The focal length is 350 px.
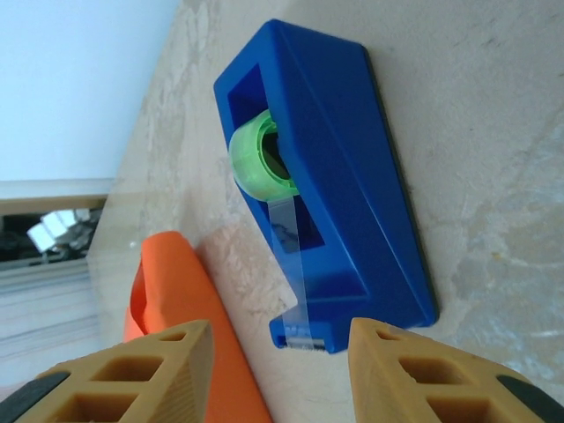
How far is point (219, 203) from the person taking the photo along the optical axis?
331mm

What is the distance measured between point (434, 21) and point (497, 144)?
0.214 ft

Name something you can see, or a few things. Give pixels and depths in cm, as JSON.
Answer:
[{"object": "green tape roll", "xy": [256, 159], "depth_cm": 14.8}, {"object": "dispenser", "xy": [353, 176], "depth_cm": 15.5}, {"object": "paper", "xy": [176, 300], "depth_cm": 30.5}]

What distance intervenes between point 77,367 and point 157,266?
26.2 cm

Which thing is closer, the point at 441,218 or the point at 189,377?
the point at 189,377

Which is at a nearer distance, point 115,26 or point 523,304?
point 523,304

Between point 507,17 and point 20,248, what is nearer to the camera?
point 507,17

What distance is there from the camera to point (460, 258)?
161mm

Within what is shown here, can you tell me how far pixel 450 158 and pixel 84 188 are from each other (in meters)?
0.715

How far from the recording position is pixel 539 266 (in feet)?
0.451

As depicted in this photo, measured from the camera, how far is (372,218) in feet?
0.513

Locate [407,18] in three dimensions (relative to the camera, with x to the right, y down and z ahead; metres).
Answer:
(0.063, -0.095, 0.171)

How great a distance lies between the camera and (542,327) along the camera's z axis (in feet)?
0.454

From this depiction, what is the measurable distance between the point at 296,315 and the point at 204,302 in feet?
0.605

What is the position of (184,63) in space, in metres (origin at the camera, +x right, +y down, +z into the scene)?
(-0.101, -0.155, 0.365)

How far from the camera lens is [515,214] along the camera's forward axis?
0.142 metres

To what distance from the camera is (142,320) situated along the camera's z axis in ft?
1.009

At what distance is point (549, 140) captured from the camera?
13.1 centimetres
